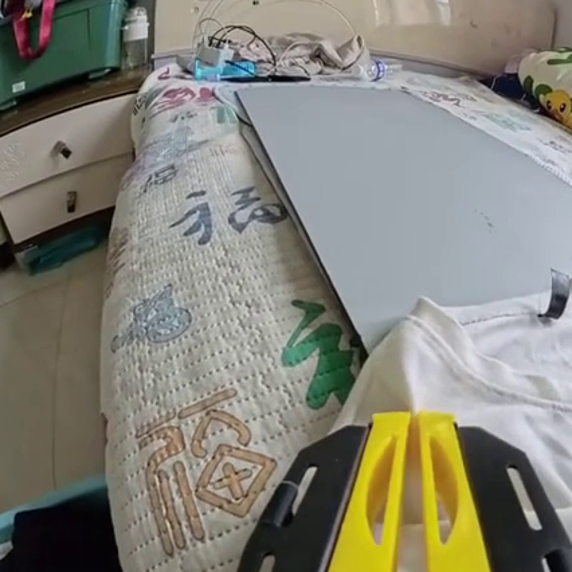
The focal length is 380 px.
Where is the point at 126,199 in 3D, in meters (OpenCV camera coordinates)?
(-0.272, -0.156, 0.644)

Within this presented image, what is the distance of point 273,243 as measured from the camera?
44.3 centimetres

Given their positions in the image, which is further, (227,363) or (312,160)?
(312,160)

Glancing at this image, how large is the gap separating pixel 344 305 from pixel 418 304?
6.3cm

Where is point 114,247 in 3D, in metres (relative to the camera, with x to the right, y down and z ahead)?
(-0.245, -0.065, 0.540)

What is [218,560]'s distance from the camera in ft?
0.603

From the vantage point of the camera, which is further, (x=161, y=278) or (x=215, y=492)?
(x=161, y=278)

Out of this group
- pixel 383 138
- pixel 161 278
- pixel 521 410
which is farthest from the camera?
pixel 383 138

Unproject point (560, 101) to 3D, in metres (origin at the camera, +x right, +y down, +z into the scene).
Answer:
(1.175, -1.002, 1.437)

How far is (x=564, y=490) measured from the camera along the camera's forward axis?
164mm

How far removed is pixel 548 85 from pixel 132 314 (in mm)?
2059

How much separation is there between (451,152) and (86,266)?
146.4 cm

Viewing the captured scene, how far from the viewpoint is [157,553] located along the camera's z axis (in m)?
0.199

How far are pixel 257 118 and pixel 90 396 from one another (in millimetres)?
855

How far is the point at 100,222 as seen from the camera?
165.1 centimetres

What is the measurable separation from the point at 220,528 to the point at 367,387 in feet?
0.431

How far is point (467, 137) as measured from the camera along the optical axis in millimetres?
824

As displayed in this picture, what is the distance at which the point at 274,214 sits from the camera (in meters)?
0.500

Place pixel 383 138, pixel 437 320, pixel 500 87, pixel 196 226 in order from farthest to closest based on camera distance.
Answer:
pixel 500 87 → pixel 383 138 → pixel 196 226 → pixel 437 320

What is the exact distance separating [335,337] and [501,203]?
378 millimetres

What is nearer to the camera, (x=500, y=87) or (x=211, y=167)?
(x=211, y=167)

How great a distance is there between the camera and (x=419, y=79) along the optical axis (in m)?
1.650

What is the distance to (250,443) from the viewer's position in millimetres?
246
